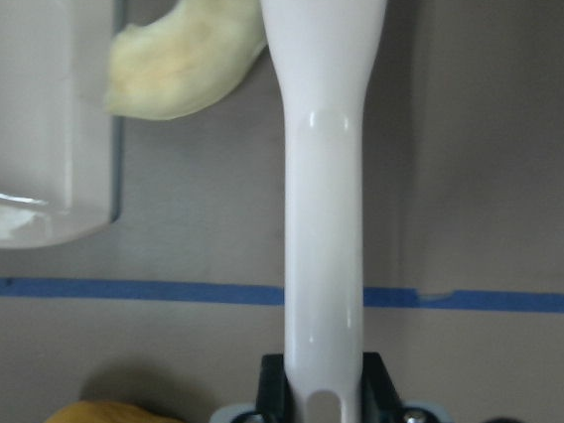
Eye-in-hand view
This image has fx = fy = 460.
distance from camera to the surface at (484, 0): 17.8cm.
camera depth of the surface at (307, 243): 13.1cm.
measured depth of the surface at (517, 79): 18.4cm.
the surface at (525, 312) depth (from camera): 20.9cm.
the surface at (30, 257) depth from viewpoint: 21.7cm.
